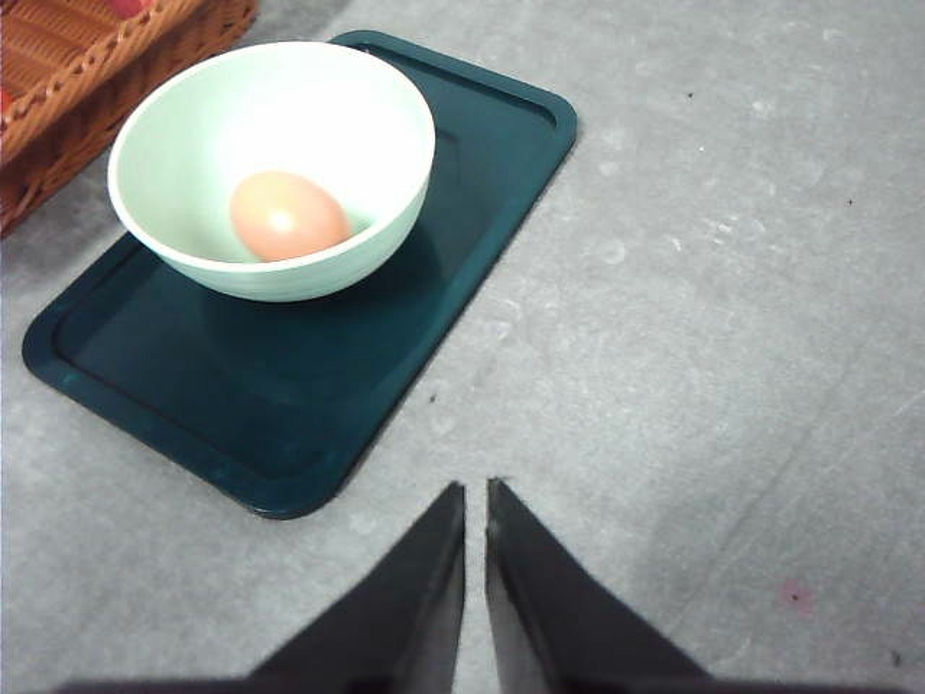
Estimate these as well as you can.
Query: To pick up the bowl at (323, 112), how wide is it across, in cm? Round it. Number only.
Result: 12
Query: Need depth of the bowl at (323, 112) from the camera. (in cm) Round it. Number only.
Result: 31
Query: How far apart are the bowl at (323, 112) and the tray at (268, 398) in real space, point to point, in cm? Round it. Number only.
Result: 14
